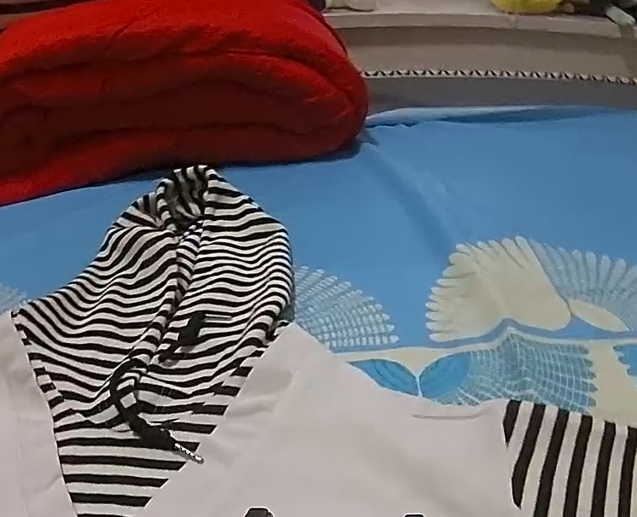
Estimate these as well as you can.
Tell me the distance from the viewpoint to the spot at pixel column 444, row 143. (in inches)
approximately 35.6 in
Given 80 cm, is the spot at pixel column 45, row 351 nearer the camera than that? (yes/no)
yes
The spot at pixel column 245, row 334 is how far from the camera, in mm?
approximately 459 mm
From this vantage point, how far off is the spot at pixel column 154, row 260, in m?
approximately 0.571 m
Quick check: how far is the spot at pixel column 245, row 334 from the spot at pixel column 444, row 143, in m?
approximately 0.550 m
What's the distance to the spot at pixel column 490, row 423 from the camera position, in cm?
approximately 37.1 cm
